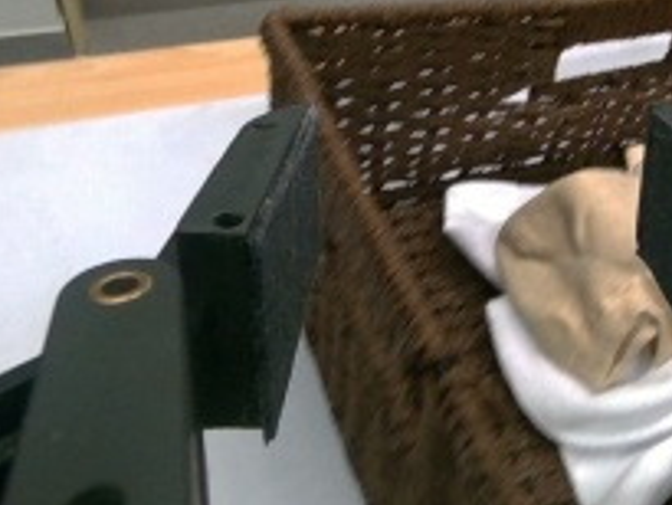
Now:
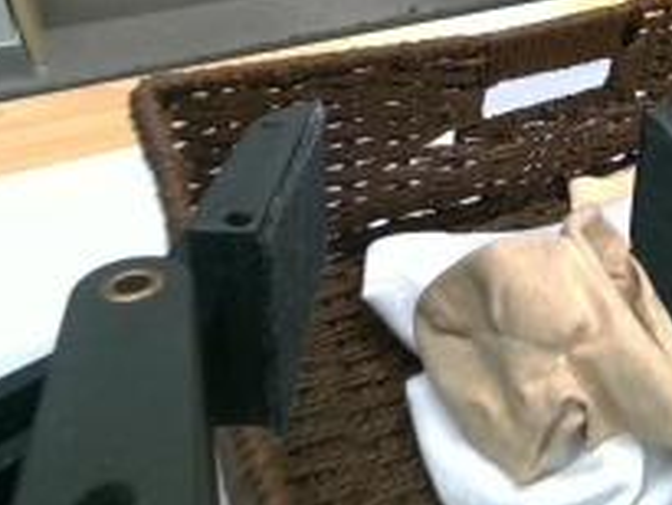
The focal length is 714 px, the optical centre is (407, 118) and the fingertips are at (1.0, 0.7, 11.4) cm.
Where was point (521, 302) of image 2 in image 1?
[603, 225]
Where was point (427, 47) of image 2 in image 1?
[515, 4]
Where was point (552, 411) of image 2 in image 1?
[628, 323]
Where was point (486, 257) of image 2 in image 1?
[572, 185]
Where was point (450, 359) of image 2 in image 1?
[531, 281]
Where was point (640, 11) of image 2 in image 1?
out of view
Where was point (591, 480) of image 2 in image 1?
[662, 389]
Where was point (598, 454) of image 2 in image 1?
[666, 368]
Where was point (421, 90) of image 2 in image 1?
[504, 46]
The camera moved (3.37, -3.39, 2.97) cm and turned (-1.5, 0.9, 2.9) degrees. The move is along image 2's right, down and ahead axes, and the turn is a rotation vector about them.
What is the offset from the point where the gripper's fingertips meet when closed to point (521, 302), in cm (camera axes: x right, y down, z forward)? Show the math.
Match in image 1: (603, 225)
Lens distortion: small
With the camera's turn undone = (603, 225) rotated by (1.5, -0.9, -2.9) degrees = (595, 196)
Disparity in y = 196 - 302 = -106 px
Pixels from centre = 196 - 118 = 78 px
Depth = (focal length * move down - pixels from centre * move ahead) / disparity = (714 * (-3.39) - 78 * 2.97) / (-106) = (-2420.46 - 231.66) / (-106) = -2652.12 / (-106) = 25.0 cm
Right of the camera = (x - centre x) * depth / focal length = (521 - 407) * 25.0 / 714 = 4.0 cm
Down from the camera = (y - centre y) * depth / focal length = (302 - 118) * 25.0 / 714 = 6.4 cm
Offset = (right, down, depth) - fingertips = (4.0, 6.4, 25.0) - (1.0, 0.7, 11.4) = (3.0, 5.7, 13.6) cm
Is that point where the fingertips would close? no
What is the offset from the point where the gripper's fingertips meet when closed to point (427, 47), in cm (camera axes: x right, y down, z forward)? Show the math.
Match in image 1: (515, 4)
Lens distortion: small
With the camera's turn undone = (515, 4) rotated by (1.5, -0.9, -2.9) degrees = (498, -20)
Disparity in x = 498 - 427 = 71 px
Pixels from centre = 498 - 407 = 91 px
Depth = (focal length * move right - pixels from centre * move ahead) / disparity = (714 * 3.37 - 91 * 2.97) / 71 = (2406.18 - 270.27) / 71 = 2135.91 / 71 = 30.1 cm
Right of the camera = (x - centre x) * depth / focal length = (427 - 407) * 30.1 / 714 = 0.8 cm
Down from the camera = (y - centre y) * depth / focal length = (47 - 118) * 30.1 / 714 = -3.0 cm
Offset = (right, down, depth) - fingertips = (0.8, -3.0, 30.1) - (1.0, 0.7, 11.4) = (-0.2, -3.7, 18.7) cm
Is that point where the fingertips would close? no
